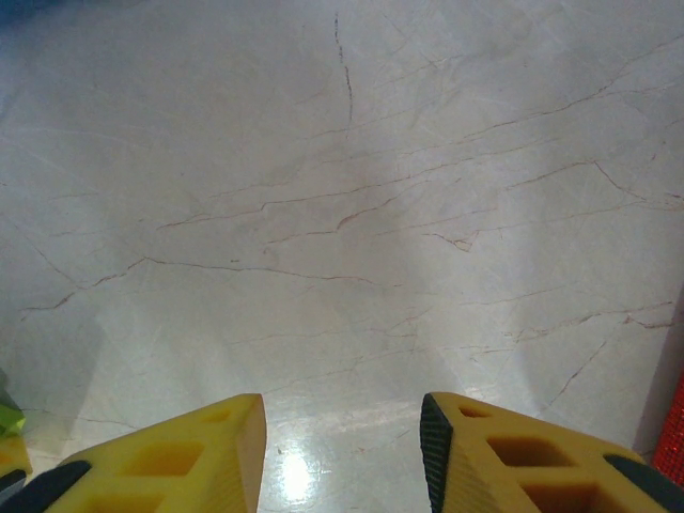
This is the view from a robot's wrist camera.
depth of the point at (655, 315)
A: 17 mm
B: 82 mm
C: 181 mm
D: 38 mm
C
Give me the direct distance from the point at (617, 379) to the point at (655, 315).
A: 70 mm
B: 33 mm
B
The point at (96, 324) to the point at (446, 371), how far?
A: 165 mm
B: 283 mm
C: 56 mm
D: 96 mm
A
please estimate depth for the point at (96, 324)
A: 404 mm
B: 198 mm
B
